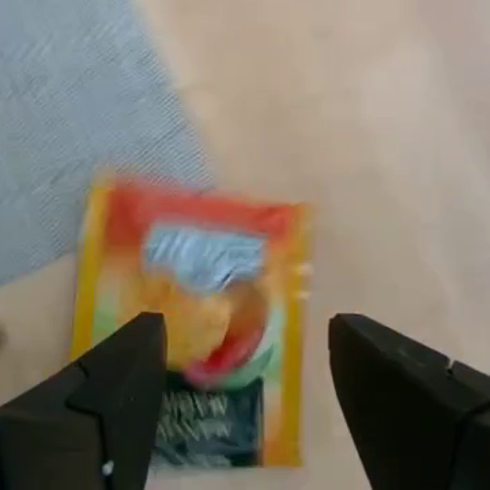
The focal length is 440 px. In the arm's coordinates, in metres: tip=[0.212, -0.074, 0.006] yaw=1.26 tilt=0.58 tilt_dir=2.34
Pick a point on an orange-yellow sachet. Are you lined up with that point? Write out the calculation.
Orange-yellow sachet: pixel (196, 320)
Where the gripper would land: (230, 321)
Gap right in the image ≈ -0.009 m
Gap up in the image ≈ 0.000 m
Image right, in the arm's axes = (cos(yaw), sin(yaw)) = (cos(1.26), sin(1.26)) = (0.306, 0.952)
Image up, in the arm's axes = (-sin(yaw), cos(yaw)) = (-0.952, 0.306)
Move = gap right × image right + gap up × image up = -0.009 × (0.306, 0.952) + 0.000 × (-0.952, 0.306) = (-0.003, -0.009) m
Target = tip + move = (0.212, -0.074) + (-0.003, -0.009) = (0.209, -0.083) m
Length of the move = √((-0.003)² + (-0.009)²) = 0.009 m
Lined up (within 0.02 m)? 0.009 < 0.02, so yes
